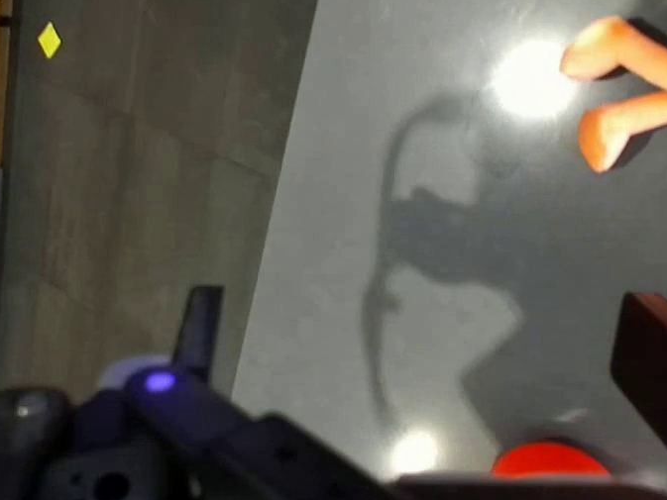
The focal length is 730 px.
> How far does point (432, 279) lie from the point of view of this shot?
Looks like 46 cm.
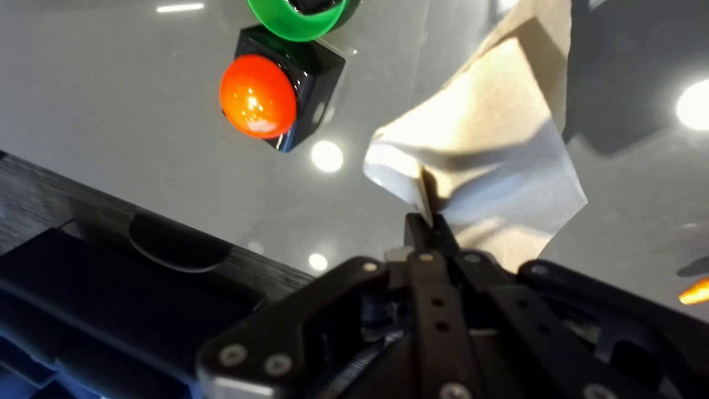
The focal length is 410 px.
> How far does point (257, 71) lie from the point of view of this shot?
Looks like 40 cm.
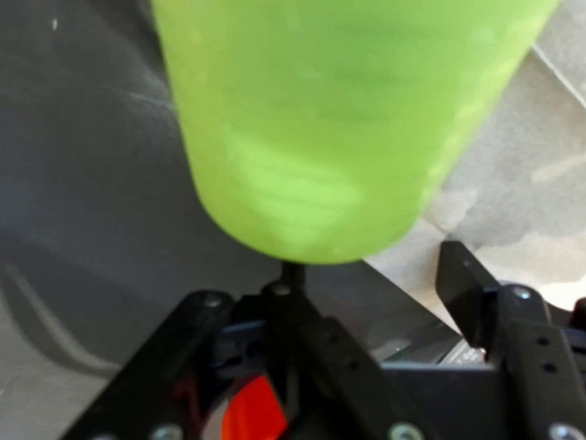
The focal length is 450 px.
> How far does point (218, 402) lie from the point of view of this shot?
Looks like 12 cm.
